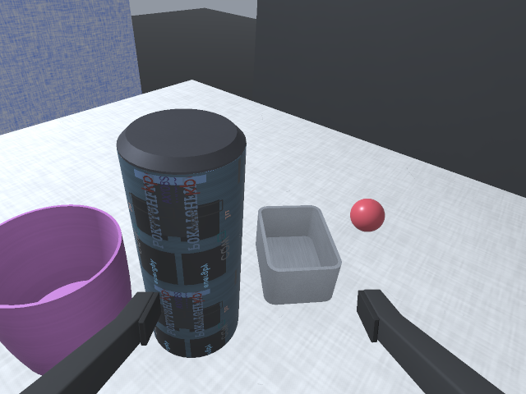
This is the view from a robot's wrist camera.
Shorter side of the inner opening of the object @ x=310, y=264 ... 0.045 m
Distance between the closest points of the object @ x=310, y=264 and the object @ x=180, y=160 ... 0.021 m
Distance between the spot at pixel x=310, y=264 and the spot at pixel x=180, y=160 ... 0.168 m
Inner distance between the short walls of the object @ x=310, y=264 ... 0.062 m
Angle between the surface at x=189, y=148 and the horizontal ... 0°
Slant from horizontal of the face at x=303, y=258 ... 0°
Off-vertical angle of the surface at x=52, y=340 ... 2°
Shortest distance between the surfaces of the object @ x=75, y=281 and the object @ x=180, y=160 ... 0.009 m
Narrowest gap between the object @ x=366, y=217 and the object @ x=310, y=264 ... 0.036 m
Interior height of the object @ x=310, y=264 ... 0.031 m
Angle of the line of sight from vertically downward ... 54°
